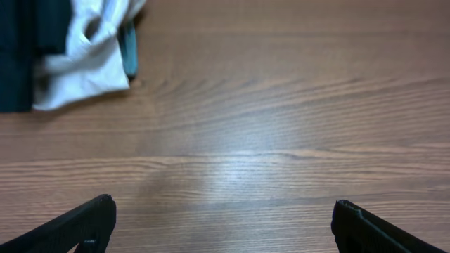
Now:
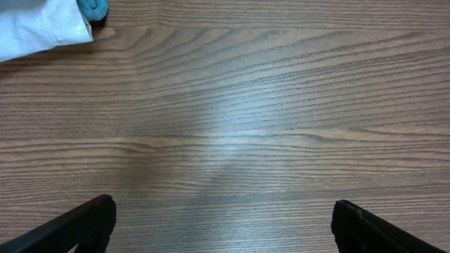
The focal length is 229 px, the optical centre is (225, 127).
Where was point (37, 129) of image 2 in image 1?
[81, 151]
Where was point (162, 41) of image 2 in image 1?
[174, 88]
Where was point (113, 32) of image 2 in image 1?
[140, 83]
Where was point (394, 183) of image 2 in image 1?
[358, 192]
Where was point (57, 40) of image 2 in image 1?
[106, 88]
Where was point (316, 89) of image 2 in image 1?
[288, 120]
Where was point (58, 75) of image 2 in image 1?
[100, 113]
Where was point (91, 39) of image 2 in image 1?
[128, 87]
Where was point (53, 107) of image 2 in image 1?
[94, 135]
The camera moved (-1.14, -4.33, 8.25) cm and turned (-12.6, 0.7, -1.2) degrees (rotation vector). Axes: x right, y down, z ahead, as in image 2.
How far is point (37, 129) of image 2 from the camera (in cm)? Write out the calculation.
In image 1: (81, 151)
Lens distortion: small
With the camera's turn undone = (81, 151) rotated by (12.6, -0.7, 1.2) degrees = (77, 97)
Parallax in x = 77 - 37 = 40 px
Pixels from centre = 77 - 225 = -148 px
Depth = (focal length × move right - pixels from centre × move ahead) / parallax = (229 × (-1.14) - (-148) × 8.25) / 40 = (-261.06 - (-1221)) / 40 = 959.94 / 40 = 24.0 cm
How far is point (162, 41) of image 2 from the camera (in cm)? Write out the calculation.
In image 1: (174, 88)
Lens distortion: small
With the camera's turn undone = (174, 88) rotated by (12.6, -0.7, 1.2) degrees = (169, 32)
Parallax in y = 32 - 41 = -9 px, too small to triangulate
Depth ≈ 25.6 cm
